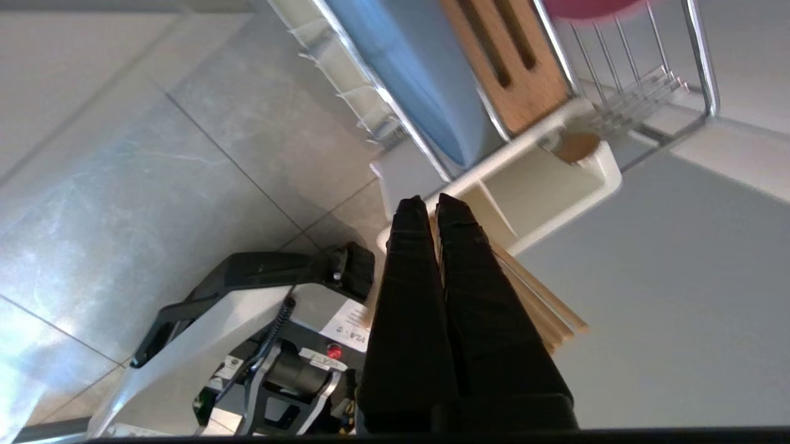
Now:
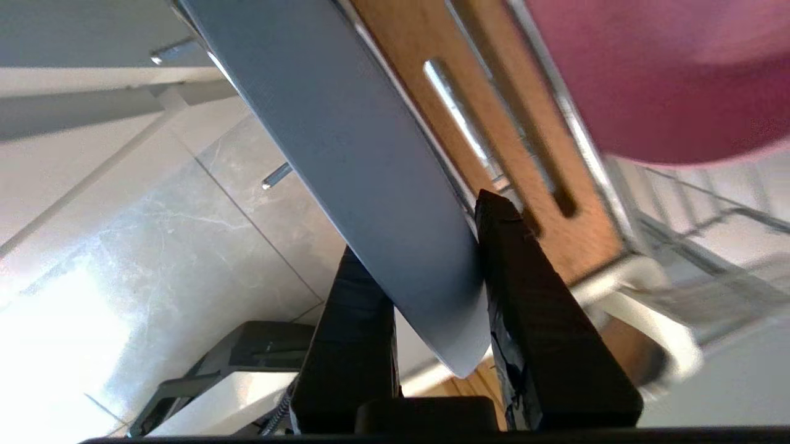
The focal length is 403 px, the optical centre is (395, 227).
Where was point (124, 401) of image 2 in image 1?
[116, 343]
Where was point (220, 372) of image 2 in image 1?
[218, 294]
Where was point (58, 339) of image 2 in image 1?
[41, 287]
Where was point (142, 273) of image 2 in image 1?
[121, 215]
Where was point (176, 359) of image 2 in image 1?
[164, 298]
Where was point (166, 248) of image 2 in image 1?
[145, 188]
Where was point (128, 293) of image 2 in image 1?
[108, 236]
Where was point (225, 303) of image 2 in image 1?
[209, 239]
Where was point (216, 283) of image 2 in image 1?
[198, 220]
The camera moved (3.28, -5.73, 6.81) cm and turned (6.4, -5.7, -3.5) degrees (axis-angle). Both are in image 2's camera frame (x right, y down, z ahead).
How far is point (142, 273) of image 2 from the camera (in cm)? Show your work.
Same point in image 1: (121, 215)
Lens distortion: small
Corrected for the turn = (121, 215) rotated by (-6.4, 5.7, 3.5) degrees = (176, 245)
Parallax in x = 176 - 142 = 34 px
Pixels from centre = 176 - 395 = -219 px
Depth = (focal length * move right - pixels from centre * move ahead) / parallax = (403 * 3.28 - (-219) * 6.81) / 34 = (1321.84 - (-1491.39)) / 34 = 2813.23 / 34 = 82.7 cm
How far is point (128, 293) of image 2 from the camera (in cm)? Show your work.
Same point in image 1: (108, 236)
Lens distortion: small
Corrected for the turn = (108, 236) rotated by (-6.4, 5.7, 3.5) degrees = (162, 264)
Parallax in x = 162 - 128 = 34 px
Pixels from centre = 162 - 395 = -233 px
Depth = (focal length * move right - pixels from centre * move ahead) / parallax = (403 * 3.28 - (-233) * 6.81) / 34 = (1321.84 - (-1586.73)) / 34 = 2908.57 / 34 = 85.5 cm
